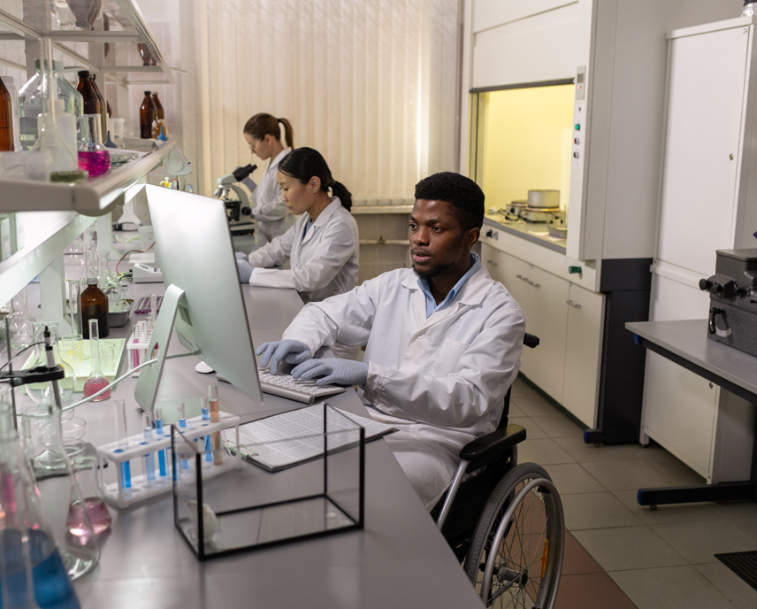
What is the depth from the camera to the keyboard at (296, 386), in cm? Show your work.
Opposite edges: (258, 371), (345, 391)
Actual size parallel to the image plane ≈ 22.2 cm
Size in the image = √((345 − 258)² + (391 − 371)²) = 89 px
Focal length ≈ 690 px
Distance = focal length × actual size ÷ size in the image = 690 × 22.2 ÷ 89 = 172.1 cm
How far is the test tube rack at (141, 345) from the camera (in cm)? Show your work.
Opposite edges: (145, 320), (129, 370)
Actual size parallel to the image plane ≈ 15.0 cm
Size in the image = √((145 − 129)² + (370 − 320)²) = 52 px
Distance = focal length × actual size ÷ size in the image = 690 × 15.0 ÷ 52 = 199.0 cm
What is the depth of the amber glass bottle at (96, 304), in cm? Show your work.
Opposite edges: (97, 278), (99, 338)
Actual size parallel to the image plane ≈ 18.7 cm
Size in the image = √((99 − 97)² + (338 − 278)²) = 60 px
Distance = focal length × actual size ÷ size in the image = 690 × 18.7 ÷ 60 = 215.1 cm
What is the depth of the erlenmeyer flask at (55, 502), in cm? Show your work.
Opposite edges: (34, 405), (84, 575)
Actual size parallel to the image plane ≈ 26.0 cm
Size in the image = √((84 − 34)² + (575 − 405)²) = 177 px
Distance = focal length × actual size ÷ size in the image = 690 × 26.0 ÷ 177 = 101.4 cm
